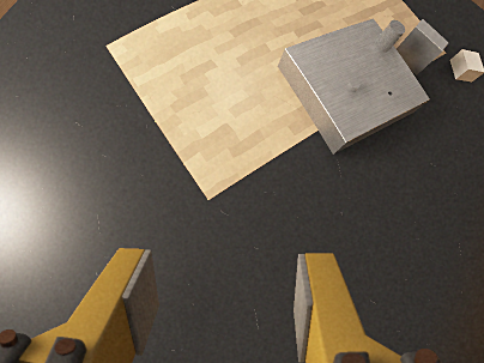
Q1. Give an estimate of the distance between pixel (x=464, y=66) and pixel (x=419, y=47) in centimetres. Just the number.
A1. 8.9

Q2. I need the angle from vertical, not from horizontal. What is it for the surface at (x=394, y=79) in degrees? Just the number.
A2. 90

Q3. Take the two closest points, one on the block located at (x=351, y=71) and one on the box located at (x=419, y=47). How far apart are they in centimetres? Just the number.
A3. 2.5

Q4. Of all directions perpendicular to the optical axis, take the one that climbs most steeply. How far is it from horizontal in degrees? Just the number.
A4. 16

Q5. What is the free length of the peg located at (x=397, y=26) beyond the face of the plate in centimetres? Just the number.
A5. 4.0

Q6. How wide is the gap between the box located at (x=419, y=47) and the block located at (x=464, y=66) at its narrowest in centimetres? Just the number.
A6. 5.6

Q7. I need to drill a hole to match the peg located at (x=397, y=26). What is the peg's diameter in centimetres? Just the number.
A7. 1.9

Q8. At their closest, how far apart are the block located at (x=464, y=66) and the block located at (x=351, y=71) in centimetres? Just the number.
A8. 10.5

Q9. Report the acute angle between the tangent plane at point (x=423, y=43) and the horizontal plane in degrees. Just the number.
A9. 89

